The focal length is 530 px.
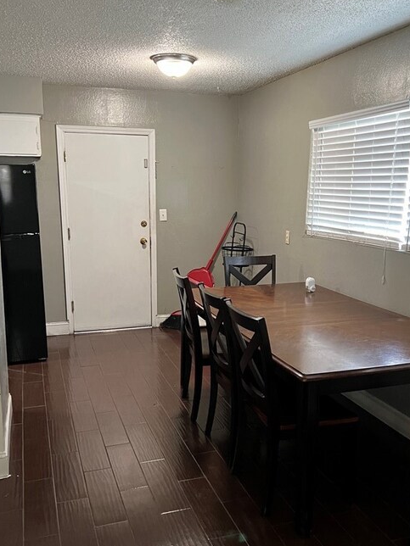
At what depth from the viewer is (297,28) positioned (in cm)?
312

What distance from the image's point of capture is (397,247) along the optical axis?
3188 millimetres

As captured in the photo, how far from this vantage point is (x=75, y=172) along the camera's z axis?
5.12 m

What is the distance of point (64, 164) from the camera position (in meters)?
5.07

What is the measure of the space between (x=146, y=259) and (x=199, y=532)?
3534mm

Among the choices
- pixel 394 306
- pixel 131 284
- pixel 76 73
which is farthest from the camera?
pixel 131 284

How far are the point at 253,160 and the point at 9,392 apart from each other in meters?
3.11

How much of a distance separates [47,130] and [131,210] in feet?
3.51

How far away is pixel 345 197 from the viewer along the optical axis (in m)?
3.75

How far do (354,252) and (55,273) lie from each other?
295 cm

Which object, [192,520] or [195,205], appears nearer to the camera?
[192,520]

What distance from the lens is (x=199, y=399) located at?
347cm

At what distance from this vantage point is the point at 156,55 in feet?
12.4

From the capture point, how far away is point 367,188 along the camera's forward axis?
352 centimetres

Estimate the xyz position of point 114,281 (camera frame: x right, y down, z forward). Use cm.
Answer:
(-93, 9, 540)

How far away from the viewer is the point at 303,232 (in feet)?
14.2

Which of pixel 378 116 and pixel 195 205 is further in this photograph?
pixel 195 205

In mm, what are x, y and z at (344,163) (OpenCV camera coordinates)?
(989, -777, 3772)

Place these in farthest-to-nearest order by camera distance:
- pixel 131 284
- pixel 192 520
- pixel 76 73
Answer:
pixel 131 284, pixel 76 73, pixel 192 520

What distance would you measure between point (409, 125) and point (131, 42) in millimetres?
1802

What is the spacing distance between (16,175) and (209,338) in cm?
229

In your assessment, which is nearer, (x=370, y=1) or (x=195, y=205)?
(x=370, y=1)

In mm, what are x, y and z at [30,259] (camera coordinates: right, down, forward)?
(-1433, -112, 4366)
